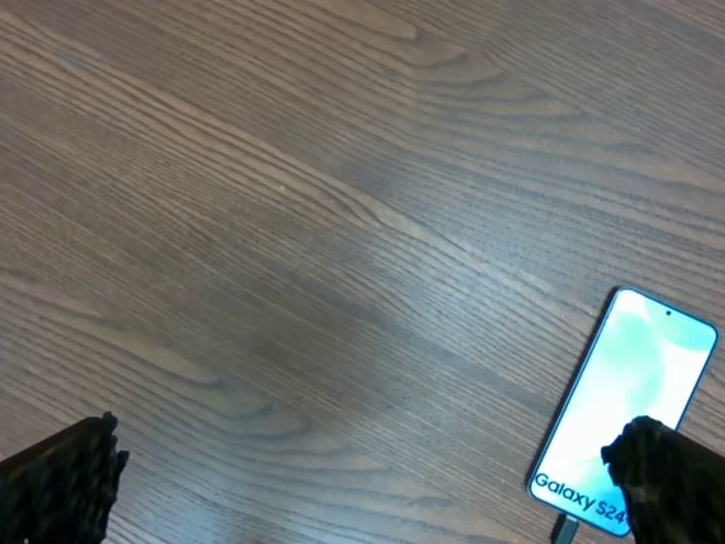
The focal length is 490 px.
The surface at column 426, row 277 is at a depth of 0.343 meters.
Along the camera's viewing axis, the surface at column 529, row 342 is 0.342 meters out.
Checking the surface at column 41, row 464 against the surface at column 674, row 266, the farther from the camera turns out to be the surface at column 674, row 266.
